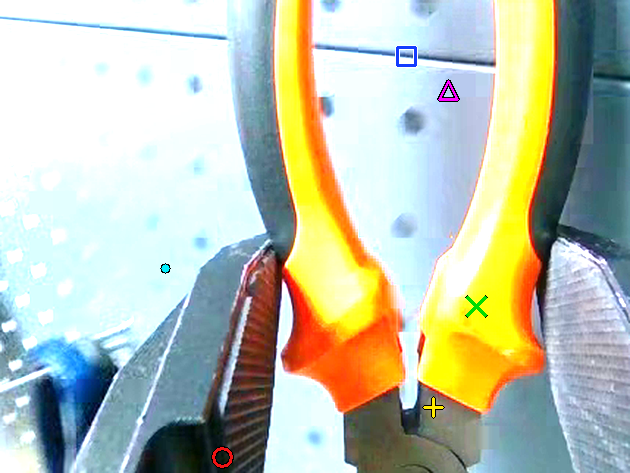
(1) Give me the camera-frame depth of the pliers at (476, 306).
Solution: Around 8.2cm.
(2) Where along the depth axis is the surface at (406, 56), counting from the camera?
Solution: Maybe 12.1cm.
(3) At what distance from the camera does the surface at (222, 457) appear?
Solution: Depth: 6.4cm.
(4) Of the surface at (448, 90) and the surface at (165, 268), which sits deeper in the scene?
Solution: That would be the surface at (165, 268).
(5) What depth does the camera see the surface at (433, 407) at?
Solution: The surface at (433, 407) sits about 8.8cm away.
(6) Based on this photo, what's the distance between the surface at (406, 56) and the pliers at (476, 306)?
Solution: Around 6.3cm, point to point.
